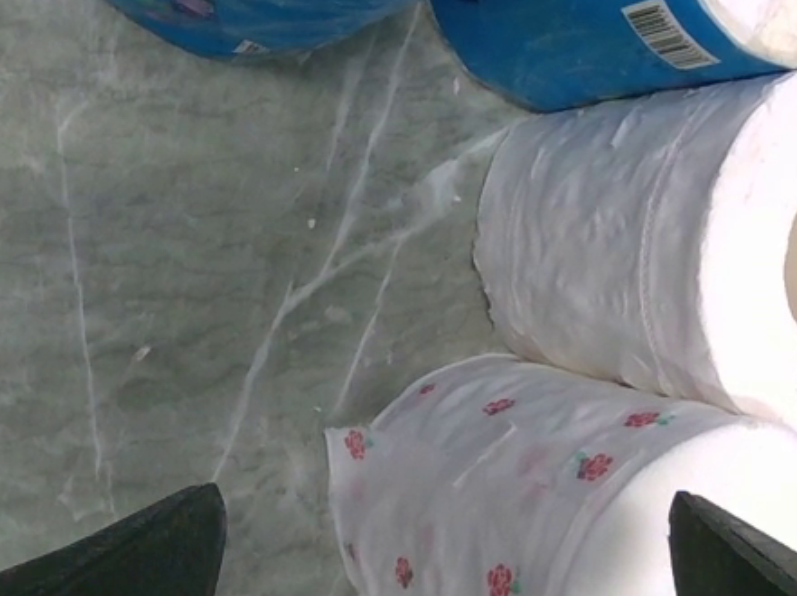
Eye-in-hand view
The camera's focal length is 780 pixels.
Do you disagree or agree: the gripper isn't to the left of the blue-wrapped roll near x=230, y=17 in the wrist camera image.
agree

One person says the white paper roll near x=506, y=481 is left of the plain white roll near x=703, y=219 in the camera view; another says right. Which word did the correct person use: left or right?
left

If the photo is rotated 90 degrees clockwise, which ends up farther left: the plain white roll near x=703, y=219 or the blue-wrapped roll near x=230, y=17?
the plain white roll

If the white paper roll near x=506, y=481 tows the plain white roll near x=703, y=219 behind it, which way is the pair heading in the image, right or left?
left

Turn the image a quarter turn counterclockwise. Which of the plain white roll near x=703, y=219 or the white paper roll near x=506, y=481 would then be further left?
the plain white roll

